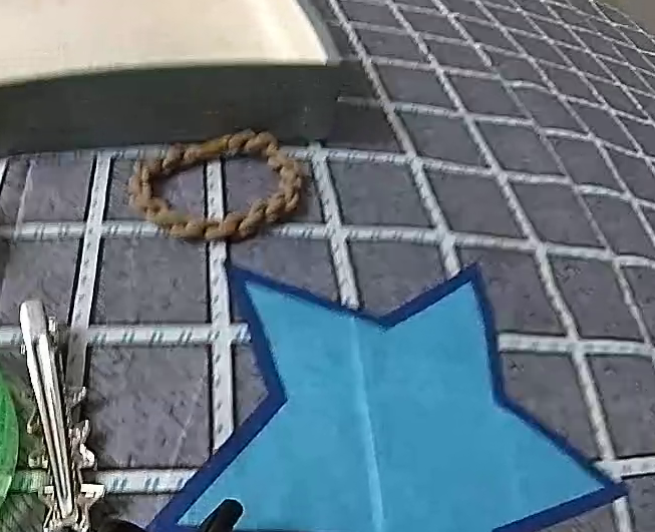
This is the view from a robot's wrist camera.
### What's the camera depth reading for the spot at [251, 504] (cm)?
13.7 cm.

### Does the spot at [269, 324] sit beyond the 30 cm mark from the camera?
Nope.

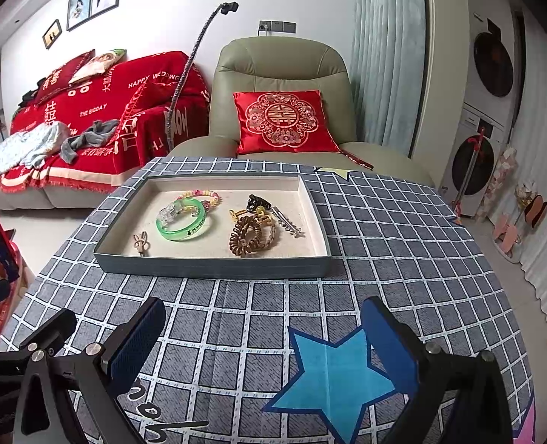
### What's the camera depth reading for the spot at [275, 77] (cm)?
105.2 cm.

### Does the spot at [247, 382] sit beyond the 8 cm mark from the camera?
Yep.

